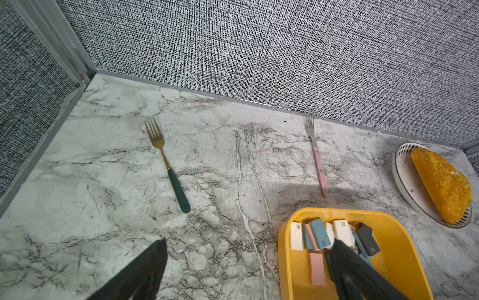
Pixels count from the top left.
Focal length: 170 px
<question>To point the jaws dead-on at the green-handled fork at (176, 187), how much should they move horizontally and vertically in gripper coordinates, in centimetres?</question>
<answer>The alignment correction needed for the green-handled fork at (176, 187) in the gripper's own frame is 12.4 centimetres to the left and 10.1 centimetres down.</answer>
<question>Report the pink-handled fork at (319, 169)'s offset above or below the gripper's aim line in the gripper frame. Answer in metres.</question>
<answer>The gripper's vertical error to the pink-handled fork at (319, 169), expressed in its own frame, is 0.118 metres down.</answer>
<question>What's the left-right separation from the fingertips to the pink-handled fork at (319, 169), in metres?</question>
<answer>0.172 metres to the right to line up with the pink-handled fork at (319, 169).</answer>
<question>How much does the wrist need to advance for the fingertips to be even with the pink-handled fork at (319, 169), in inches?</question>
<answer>The pink-handled fork at (319, 169) is 10.4 inches ahead.</answer>
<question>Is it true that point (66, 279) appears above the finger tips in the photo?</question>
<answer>No.</answer>
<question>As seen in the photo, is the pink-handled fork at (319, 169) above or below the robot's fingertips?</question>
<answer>In the photo, the pink-handled fork at (319, 169) is above the robot's fingertips.</answer>
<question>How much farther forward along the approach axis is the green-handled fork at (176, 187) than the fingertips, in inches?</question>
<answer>7.1 inches along the approach axis.</answer>
